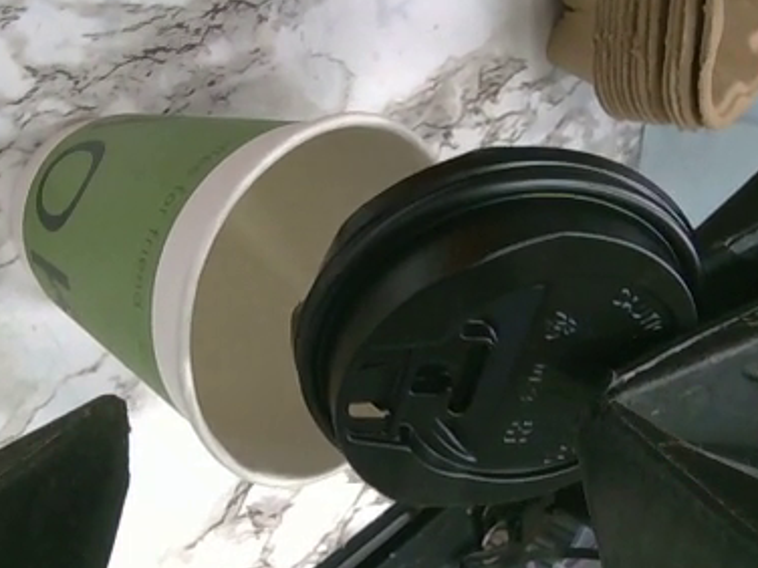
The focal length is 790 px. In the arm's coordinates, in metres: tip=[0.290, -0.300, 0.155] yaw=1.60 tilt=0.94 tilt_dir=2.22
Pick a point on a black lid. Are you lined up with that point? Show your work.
Black lid: at (513, 327)
Going straight down, the gripper lands at: (336, 407)
Offset right in the image ≈ 0.022 m
Offset up in the image ≈ 0.017 m
Image right, in the arm's axes = (cos(yaw), sin(yaw)) = (cos(1.60), sin(1.60)) = (-0.029, 1.000)
Image up, in the arm's axes = (-sin(yaw), cos(yaw)) = (-1.000, -0.029)
Move = offset right × image right + offset up × image up = 0.022 × (-0.029, 1.000) + 0.017 × (-1.000, -0.029) = (-0.018, 0.022) m
Target = tip + move = (0.290, -0.300) + (-0.018, 0.022) = (0.272, -0.278) m
Length of the move = √((-0.018)² + 0.022²) = 0.028 m
Lined up (within 0.02 m)? 0.028 ≥ 0.02, so no
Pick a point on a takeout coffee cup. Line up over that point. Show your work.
Takeout coffee cup: at (130, 256)
Going straight down, the gripper lands at: (336, 407)
Offset right in the image ≈ -0.009 m
Offset up in the image ≈ 0.021 m
Image right, in the arm's axes = (cos(yaw), sin(yaw)) = (cos(1.60), sin(1.60)) = (-0.029, 1.000)
Image up, in the arm's axes = (-sin(yaw), cos(yaw)) = (-1.000, -0.029)
Move = offset right × image right + offset up × image up = -0.009 × (-0.029, 1.000) + 0.021 × (-1.000, -0.029) = (-0.021, -0.010) m
Target = tip + move = (0.290, -0.300) + (-0.021, -0.010) = (0.269, -0.310) m
Length of the move = √((-0.021)² + (-0.010)²) = 0.023 m
Lined up before moving (within 0.02 m)? 0.023 ≥ 0.02, so no
